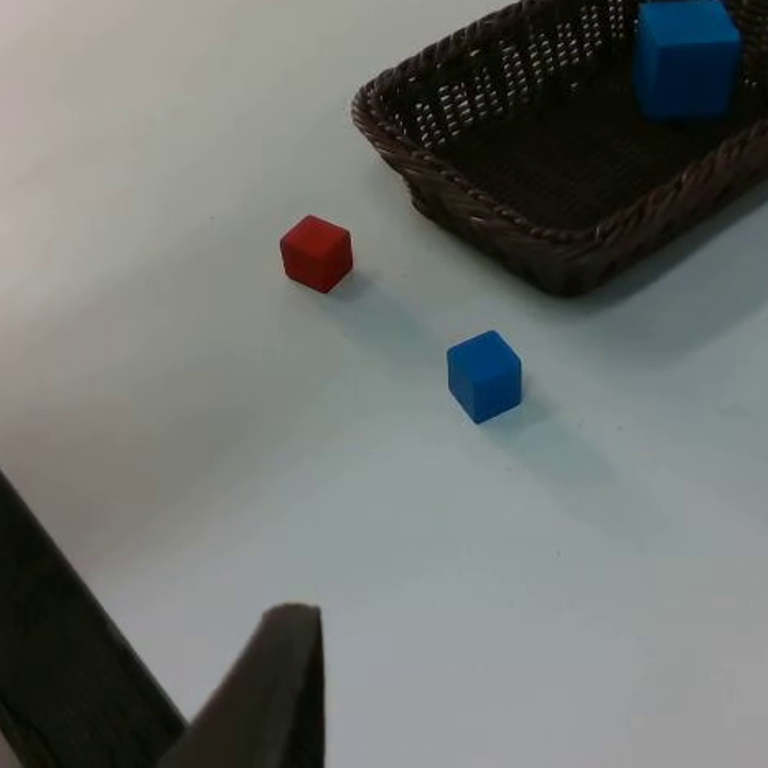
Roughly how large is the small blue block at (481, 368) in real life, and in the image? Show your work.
Physical size ≈ 4.0 cm
Edges: (467, 340), (502, 410)
Size in pixels = sqrt((502 - 467)^2 + (410 - 340)^2) = 78 px
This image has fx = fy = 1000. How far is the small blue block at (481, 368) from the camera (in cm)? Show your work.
Distance from the camera = focal length * physical size / size in pixels = 1000 * 4.0 / 78 = 51.3 cm
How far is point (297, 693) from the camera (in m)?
0.09
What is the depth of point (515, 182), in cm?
60.9
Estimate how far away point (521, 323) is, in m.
0.55
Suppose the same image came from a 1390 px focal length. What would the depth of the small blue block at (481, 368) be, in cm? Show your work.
Distance from the camera = focal length * physical size / size in pixels = 1390 * 4.0 / 78 = 71.3 cm
